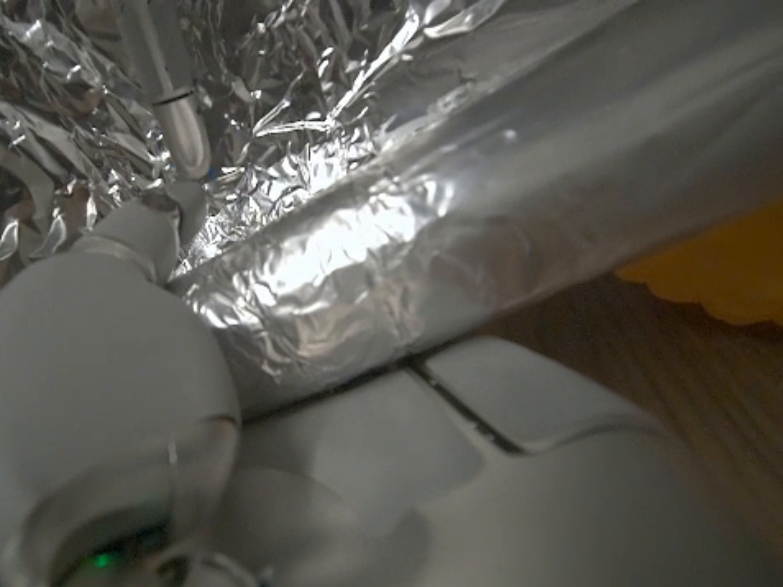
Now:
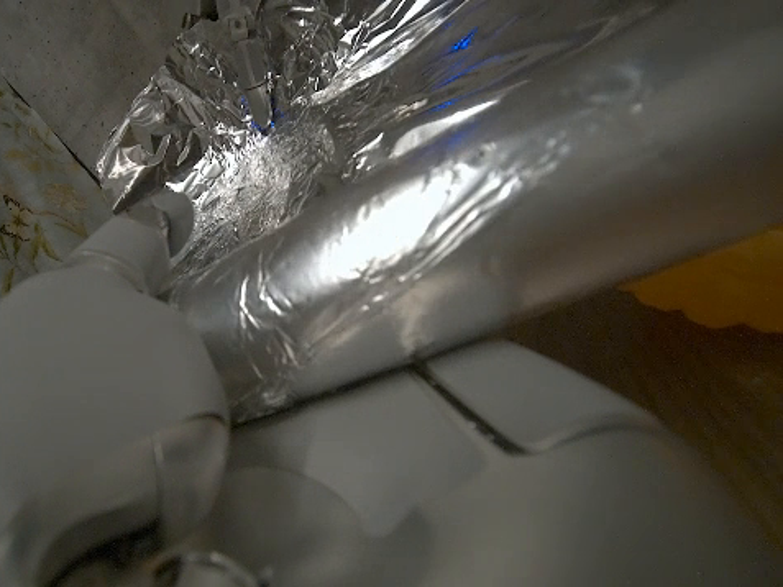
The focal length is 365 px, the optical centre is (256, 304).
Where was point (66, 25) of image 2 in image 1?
out of view
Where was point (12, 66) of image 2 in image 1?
out of view
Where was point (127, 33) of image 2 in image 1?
out of view
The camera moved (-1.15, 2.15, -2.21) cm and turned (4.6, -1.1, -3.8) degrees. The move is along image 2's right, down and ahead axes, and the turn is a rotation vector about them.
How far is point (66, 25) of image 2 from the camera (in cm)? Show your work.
Match in image 1: out of view, so can't triangulate
Depth ≈ 79.4 cm
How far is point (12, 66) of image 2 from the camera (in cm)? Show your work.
Match in image 1: out of view, so can't triangulate
Depth ≈ 87.1 cm
